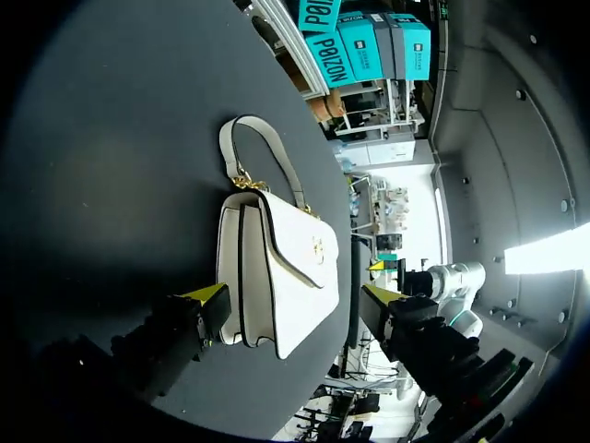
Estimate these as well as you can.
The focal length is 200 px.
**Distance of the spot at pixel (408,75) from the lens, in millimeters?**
~696 mm

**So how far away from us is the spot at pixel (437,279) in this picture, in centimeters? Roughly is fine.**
~33 cm

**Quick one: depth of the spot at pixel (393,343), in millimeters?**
~65 mm

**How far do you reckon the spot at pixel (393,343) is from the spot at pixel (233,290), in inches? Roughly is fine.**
~5 in

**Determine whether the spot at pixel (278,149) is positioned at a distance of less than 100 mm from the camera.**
Nope

